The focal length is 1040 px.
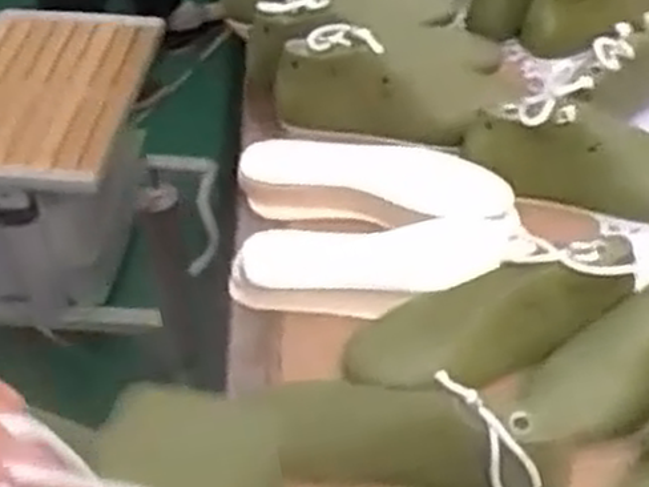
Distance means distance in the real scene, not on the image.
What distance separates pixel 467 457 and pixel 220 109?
4.837ft

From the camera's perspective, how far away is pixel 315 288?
2.823 feet

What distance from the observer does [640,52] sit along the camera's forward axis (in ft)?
3.20

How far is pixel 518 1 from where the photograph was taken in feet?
3.45

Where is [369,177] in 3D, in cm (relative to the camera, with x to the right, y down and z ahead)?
(4.0, -6.0, 92.8)

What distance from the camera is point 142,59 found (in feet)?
5.42

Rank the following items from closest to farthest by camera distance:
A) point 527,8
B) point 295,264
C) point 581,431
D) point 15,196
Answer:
point 581,431 < point 295,264 < point 527,8 < point 15,196

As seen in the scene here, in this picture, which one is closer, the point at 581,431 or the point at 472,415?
the point at 472,415

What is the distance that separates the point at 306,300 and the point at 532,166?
245 mm

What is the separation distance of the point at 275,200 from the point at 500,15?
330 millimetres

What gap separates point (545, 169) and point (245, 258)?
284 millimetres

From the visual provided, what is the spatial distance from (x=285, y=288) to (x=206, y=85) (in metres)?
1.33

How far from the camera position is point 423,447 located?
737 millimetres

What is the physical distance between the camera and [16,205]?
1.48 meters

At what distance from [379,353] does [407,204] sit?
0.14m

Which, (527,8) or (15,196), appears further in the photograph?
(15,196)

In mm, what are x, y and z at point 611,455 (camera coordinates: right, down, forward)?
(214, 157, 773)

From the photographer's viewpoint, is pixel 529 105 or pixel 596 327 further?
pixel 529 105

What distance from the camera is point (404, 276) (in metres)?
0.85

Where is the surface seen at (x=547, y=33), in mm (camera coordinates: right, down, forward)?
(232, -218, 1058)

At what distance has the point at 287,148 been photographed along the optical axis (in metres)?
0.95

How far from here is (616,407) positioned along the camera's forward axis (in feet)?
2.60

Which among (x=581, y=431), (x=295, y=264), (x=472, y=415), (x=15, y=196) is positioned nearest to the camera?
(x=472, y=415)
